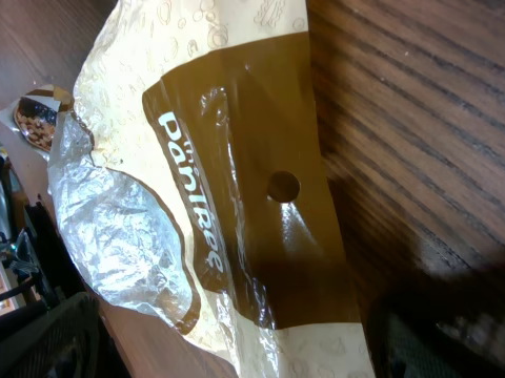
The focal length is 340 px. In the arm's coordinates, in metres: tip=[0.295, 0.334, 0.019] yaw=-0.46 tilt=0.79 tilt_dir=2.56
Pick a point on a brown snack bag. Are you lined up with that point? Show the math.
Brown snack bag: pixel (195, 111)
Spot straight below the gripper: (263, 298)
Gap right in the image ≈ -0.028 m
Gap up in the image ≈ 0.052 m
Image right, in the arm's axes = (cos(yaw), sin(yaw)) = (cos(-0.46), sin(-0.46)) = (0.896, -0.444)
Image up, in the arm's axes = (-sin(yaw), cos(yaw)) = (0.444, 0.896)
Move = gap right · image right + gap up · image up = -0.028 · (0.896, -0.444) + 0.052 · (0.444, 0.896) = (-0.002, 0.059) m
Target = tip + move = (0.295, 0.334) + (-0.002, 0.059) = (0.293, 0.393) m
Length of the move = √((-0.002)² + 0.059²) = 0.059 m
Lined up (within 0.02 m)? 0.059 ≥ 0.02, so no
